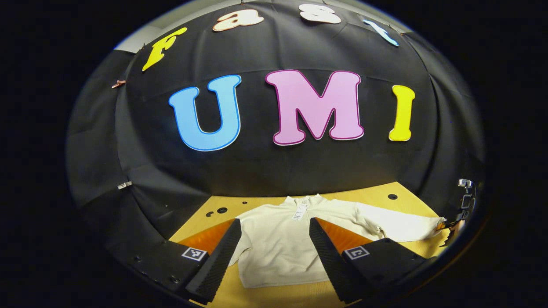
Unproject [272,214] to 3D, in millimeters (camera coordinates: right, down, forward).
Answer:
(-5, 277, 520)

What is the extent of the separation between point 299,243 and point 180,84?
0.81 m

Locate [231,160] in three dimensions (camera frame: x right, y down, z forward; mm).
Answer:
(-174, 31, 561)

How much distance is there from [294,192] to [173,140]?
62.5 centimetres

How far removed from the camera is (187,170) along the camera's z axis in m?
0.59

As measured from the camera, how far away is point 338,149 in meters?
0.50

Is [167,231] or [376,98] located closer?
[376,98]

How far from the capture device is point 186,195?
65.0 centimetres

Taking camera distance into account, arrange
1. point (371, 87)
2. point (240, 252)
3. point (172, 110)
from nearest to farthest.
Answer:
point (240, 252)
point (371, 87)
point (172, 110)

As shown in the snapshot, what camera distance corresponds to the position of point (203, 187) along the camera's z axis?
0.65 meters

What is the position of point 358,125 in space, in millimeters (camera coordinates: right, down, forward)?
(318, -124, 451)

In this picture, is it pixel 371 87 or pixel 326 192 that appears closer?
pixel 371 87

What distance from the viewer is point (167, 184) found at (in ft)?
1.99

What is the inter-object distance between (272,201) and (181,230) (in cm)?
45.3

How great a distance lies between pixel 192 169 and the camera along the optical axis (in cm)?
59.1

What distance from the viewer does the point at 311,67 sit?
1.272 feet

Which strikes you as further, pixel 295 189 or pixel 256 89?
pixel 295 189

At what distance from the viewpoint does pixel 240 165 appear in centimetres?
57.0

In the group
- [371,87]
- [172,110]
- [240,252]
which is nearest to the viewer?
[240,252]

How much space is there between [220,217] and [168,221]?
404 millimetres

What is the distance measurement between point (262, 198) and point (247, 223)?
0.19 m

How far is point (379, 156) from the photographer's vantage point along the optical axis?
1.619 feet

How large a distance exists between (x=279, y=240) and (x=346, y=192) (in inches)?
15.87
